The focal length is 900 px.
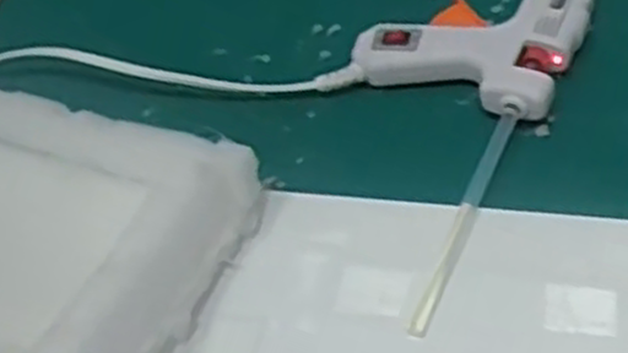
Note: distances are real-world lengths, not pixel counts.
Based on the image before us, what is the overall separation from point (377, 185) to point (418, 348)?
10.4 centimetres

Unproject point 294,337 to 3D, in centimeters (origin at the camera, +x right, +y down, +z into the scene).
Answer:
(-0.8, 7.2, 40.3)

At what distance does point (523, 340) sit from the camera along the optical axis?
1.242 feet

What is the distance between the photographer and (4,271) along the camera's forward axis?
46.4 cm

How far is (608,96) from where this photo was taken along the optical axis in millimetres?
465

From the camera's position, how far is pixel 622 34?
48.6 cm

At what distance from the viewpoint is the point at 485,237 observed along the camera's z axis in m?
0.411

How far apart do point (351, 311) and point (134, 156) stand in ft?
0.426

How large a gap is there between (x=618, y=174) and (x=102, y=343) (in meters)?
0.256

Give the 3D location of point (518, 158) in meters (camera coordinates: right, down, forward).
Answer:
(0.102, -0.009, 0.444)

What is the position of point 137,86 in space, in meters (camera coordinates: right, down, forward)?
(-0.094, -0.048, 0.510)

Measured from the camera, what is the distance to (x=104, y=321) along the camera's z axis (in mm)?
360

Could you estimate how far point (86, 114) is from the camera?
1.485ft

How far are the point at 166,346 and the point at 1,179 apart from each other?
0.446 ft

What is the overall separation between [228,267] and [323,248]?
45mm

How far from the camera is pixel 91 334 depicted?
1.163ft

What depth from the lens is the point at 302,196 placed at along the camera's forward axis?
0.445m

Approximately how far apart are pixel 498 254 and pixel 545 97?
0.092m
